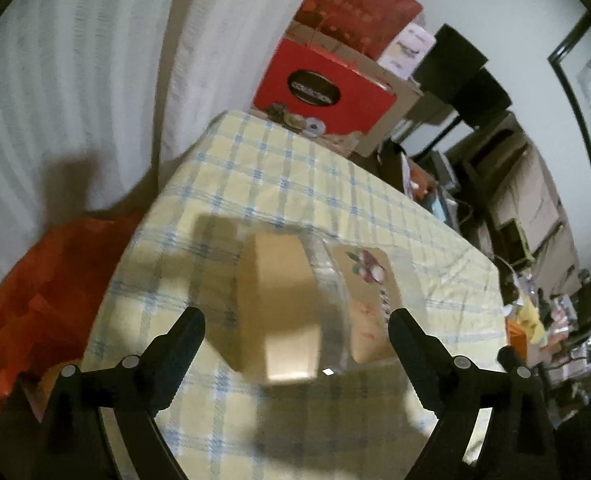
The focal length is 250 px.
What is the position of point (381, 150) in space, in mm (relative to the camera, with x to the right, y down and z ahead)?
(330, -344, 866)

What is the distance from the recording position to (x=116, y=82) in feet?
0.448

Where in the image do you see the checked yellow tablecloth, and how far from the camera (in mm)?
(337, 184), 281 mm

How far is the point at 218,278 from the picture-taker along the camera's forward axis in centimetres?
17.3

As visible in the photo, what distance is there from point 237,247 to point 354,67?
45.7cm

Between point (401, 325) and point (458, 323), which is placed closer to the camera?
point (401, 325)

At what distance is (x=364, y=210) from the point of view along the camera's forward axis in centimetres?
28.1

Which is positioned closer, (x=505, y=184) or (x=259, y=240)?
(x=259, y=240)

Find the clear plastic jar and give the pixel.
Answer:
(317,296)

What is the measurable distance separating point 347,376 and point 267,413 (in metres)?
0.073

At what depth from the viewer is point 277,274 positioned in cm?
13.3

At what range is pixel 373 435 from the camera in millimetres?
157

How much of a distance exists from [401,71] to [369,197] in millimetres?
445

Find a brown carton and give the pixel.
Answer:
[386,119]

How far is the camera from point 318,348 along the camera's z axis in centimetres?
12.3

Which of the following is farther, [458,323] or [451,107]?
[451,107]

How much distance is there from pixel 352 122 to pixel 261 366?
0.527 metres

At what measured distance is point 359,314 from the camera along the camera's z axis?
0.140 meters

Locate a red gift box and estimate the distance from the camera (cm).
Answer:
[323, 92], 44.1 cm

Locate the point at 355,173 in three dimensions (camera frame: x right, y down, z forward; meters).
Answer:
(0.078, -0.088, 0.309)

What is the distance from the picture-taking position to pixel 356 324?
136 millimetres
